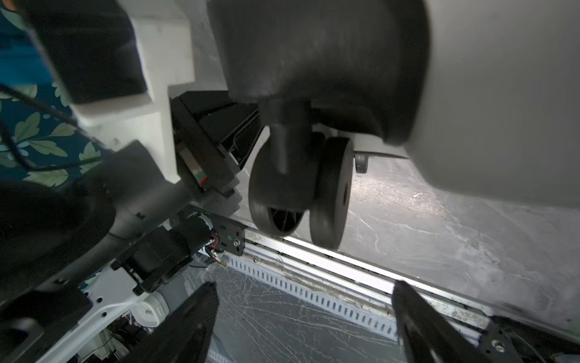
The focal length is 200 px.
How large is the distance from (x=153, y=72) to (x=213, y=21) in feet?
0.12

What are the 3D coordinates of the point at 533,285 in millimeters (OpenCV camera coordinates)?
(290, 130, 254)

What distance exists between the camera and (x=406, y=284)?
87 mm

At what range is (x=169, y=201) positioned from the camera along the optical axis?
0.13 metres

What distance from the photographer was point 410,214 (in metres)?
0.28

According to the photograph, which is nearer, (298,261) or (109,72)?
(109,72)

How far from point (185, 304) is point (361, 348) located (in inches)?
17.05

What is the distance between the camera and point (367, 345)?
0.38m

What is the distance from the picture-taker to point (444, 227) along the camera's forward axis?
27.0 centimetres

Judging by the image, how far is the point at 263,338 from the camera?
0.49 m

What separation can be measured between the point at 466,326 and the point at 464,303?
0.04 m

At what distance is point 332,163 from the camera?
0.09 metres

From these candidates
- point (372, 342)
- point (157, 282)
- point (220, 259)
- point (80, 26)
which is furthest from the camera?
point (220, 259)

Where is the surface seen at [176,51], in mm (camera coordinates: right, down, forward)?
(-51, -46, 81)

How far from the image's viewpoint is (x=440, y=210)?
26.5 cm

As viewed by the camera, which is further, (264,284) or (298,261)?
(264,284)

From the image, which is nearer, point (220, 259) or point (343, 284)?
point (343, 284)

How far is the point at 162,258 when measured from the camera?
320mm

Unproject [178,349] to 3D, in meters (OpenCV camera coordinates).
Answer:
(-0.042, 0.054, 0.067)

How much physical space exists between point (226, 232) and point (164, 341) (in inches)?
14.41

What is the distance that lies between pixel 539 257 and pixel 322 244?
0.32m

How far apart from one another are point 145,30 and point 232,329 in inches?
24.84

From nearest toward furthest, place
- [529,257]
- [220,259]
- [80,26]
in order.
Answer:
[80,26], [529,257], [220,259]
